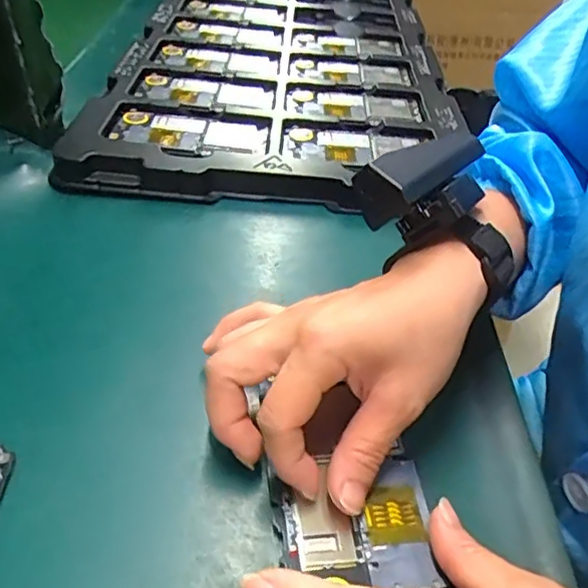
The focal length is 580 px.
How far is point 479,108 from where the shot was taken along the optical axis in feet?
3.814

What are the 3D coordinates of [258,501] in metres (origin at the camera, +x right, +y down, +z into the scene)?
(-0.016, 0.092, 0.259)

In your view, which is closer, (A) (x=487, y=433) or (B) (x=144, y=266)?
(A) (x=487, y=433)

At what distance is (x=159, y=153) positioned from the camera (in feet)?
1.445

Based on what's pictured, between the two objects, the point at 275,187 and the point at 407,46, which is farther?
the point at 407,46

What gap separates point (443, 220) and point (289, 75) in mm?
383

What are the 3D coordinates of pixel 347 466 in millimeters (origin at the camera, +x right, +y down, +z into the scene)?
(23, 72, 245)

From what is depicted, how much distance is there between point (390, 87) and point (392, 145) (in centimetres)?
12.4

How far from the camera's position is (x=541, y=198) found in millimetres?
303

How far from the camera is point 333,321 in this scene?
24.4 centimetres

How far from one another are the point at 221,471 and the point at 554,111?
0.252 m

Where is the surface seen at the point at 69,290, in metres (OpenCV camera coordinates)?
(-0.140, -0.002, 0.363)

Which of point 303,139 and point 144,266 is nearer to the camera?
point 144,266

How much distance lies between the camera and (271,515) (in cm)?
25.4

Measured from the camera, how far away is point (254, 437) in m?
0.256

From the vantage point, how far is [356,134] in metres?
0.506

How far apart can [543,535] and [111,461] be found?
0.215 m

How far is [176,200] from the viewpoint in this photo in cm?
42.9

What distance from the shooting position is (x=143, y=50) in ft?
1.968

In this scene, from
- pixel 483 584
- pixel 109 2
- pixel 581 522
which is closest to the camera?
pixel 483 584

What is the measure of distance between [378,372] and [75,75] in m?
0.515

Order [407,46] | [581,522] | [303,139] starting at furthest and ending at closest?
[407,46]
[303,139]
[581,522]

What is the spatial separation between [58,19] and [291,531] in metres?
0.701
